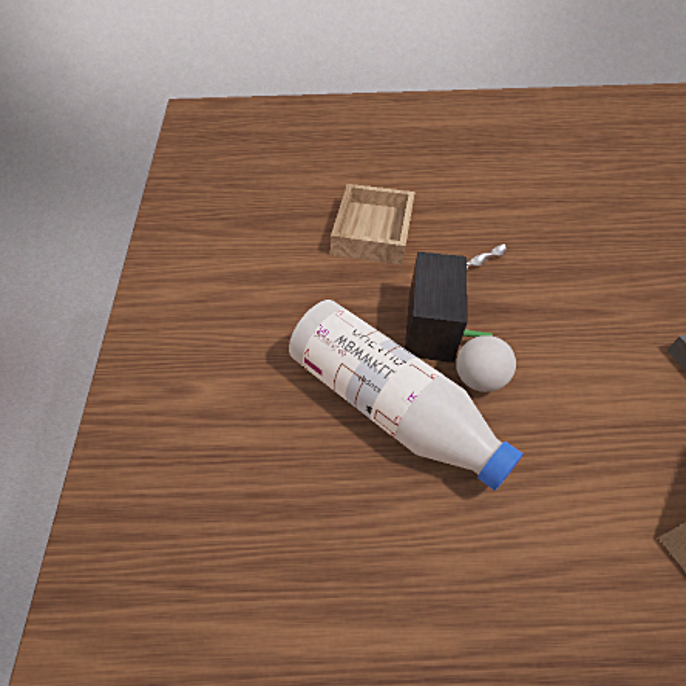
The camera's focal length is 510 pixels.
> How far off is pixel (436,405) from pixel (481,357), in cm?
6.9
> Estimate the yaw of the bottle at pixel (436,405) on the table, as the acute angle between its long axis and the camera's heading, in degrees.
51
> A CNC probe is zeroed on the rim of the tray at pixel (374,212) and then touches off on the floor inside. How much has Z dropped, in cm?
1.7
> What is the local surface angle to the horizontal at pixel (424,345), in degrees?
90
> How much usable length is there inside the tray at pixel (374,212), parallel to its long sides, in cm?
7.6
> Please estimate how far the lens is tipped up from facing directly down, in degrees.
40
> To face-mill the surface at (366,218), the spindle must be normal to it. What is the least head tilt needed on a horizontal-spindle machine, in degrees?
90
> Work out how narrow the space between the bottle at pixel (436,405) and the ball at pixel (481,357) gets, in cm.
2.2
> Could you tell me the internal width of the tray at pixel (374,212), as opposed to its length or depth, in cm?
5.9
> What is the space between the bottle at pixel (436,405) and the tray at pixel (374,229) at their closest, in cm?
10.1
